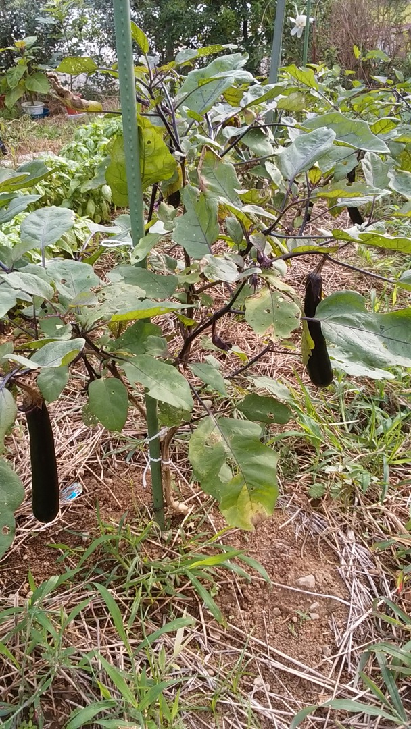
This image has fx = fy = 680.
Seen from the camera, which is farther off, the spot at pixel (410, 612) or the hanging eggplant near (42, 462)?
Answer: the spot at pixel (410, 612)
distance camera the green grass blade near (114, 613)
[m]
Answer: around 1.158 m
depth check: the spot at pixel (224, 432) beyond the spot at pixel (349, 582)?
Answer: nope
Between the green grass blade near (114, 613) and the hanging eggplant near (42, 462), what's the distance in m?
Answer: around 0.328 m
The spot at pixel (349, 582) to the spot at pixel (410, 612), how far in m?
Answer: around 0.127 m
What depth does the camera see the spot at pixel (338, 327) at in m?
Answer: around 0.930 m
